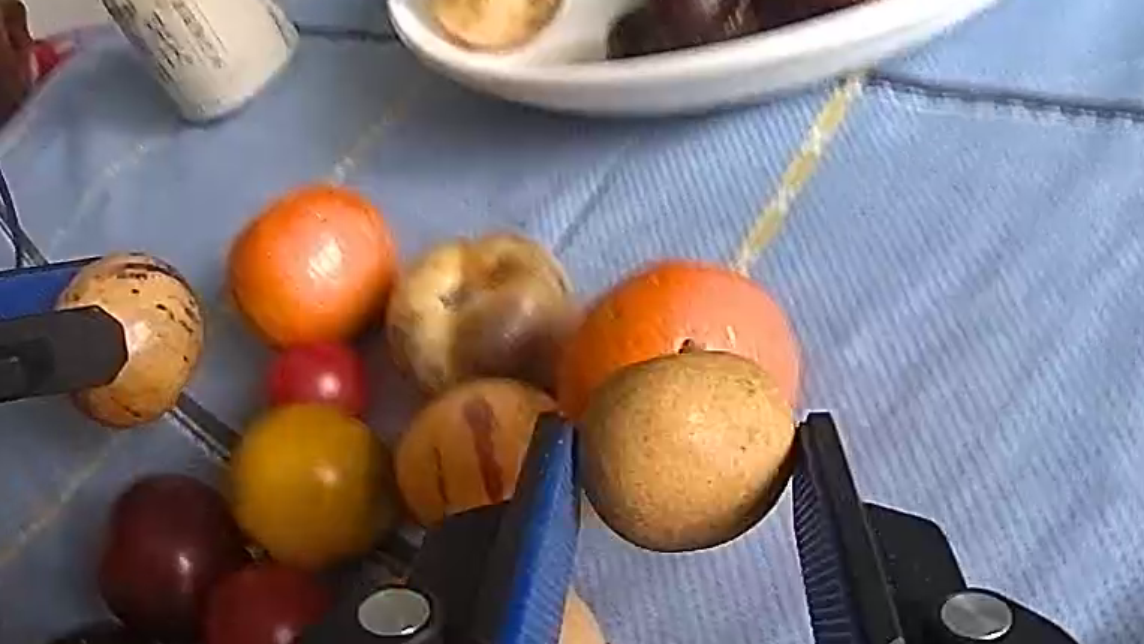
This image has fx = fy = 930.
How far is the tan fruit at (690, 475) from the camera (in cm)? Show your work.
Physical size ≈ 2.6 cm
Edges: (678, 354), (698, 549)
Apparent size = √((698 − 678)² + (549 − 354)²) = 196 px
Distance = focal length × physical size ÷ apparent size = 930 × 2.6 ÷ 196 = 12.3 cm
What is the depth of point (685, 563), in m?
0.170
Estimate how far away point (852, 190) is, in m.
0.225
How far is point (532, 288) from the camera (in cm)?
19.6
